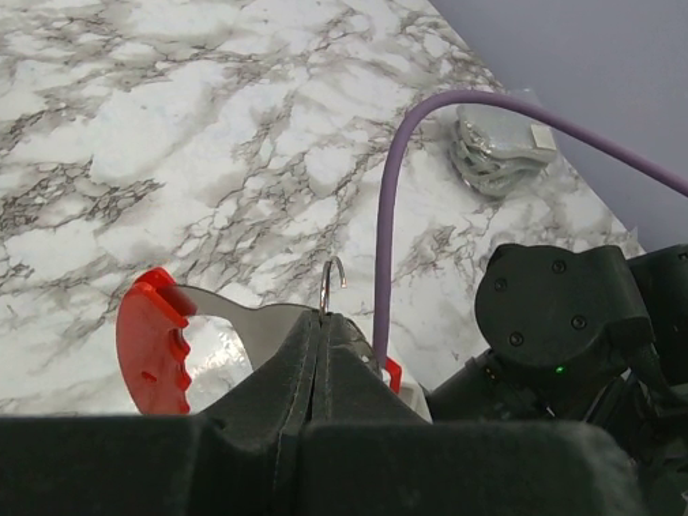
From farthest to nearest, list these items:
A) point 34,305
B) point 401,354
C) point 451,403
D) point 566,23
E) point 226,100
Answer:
point 566,23, point 226,100, point 401,354, point 34,305, point 451,403

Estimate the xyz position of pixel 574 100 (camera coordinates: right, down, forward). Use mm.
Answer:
(337, -232, 775)

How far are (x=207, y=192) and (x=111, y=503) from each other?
1.461ft

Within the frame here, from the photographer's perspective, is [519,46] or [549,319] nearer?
[549,319]

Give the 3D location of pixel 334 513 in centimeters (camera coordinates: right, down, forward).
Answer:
(-0.1, 1.5, 3.0)

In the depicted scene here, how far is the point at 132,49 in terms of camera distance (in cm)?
49.5

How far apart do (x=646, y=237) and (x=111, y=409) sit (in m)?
0.757

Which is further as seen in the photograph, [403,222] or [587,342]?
[403,222]

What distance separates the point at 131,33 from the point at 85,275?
261mm

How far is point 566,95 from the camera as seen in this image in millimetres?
780

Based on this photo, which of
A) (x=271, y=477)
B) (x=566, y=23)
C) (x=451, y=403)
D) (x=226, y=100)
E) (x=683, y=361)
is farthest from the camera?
(x=566, y=23)

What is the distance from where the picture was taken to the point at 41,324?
1.141ft

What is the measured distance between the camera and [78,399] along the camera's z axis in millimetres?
338

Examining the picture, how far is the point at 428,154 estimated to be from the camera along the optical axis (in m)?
0.625

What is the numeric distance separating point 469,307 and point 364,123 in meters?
0.234

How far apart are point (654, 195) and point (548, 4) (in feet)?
1.018

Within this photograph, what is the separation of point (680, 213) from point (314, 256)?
57.0 centimetres

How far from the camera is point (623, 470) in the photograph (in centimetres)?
3.2

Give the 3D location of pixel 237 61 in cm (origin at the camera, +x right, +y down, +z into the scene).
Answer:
(-11.0, -20.4, 55.2)

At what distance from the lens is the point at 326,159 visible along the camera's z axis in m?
0.543

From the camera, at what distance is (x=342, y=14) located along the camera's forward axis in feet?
2.245

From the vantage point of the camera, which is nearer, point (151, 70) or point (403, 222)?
point (151, 70)

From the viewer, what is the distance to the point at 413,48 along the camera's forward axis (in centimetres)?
72.3
